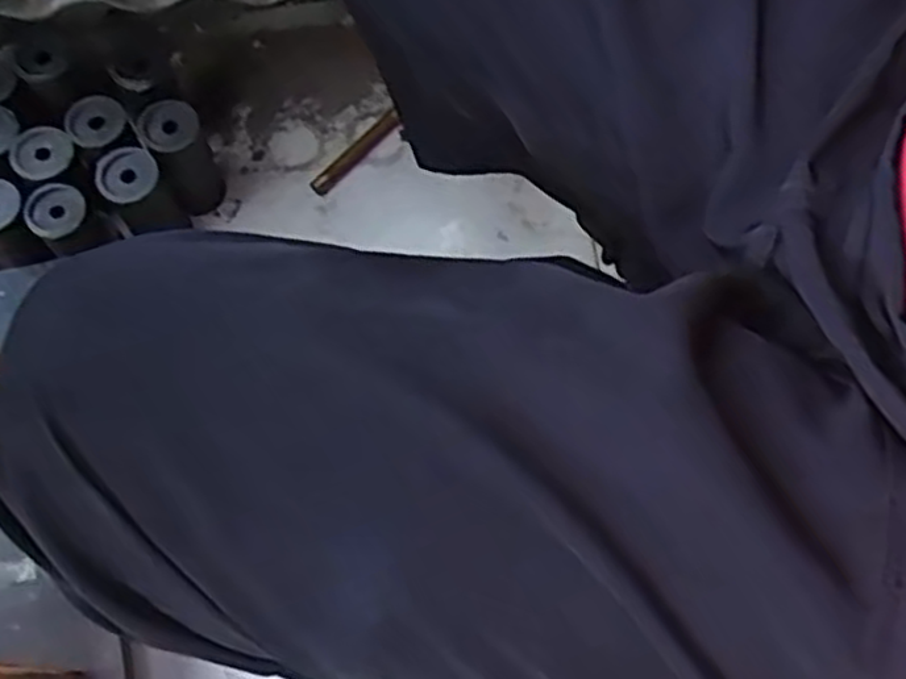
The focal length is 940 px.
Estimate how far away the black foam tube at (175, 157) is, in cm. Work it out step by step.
Edge pixels: (157, 101), (212, 211)
Actual size: about 9.5 cm
Size in pixels = sqrt((212 - 157)^2 + (211 - 101)^2) = 123 px
Depth = focal length * actual size / size in pixels = 940 * 9.5 / 123 = 72.6 cm
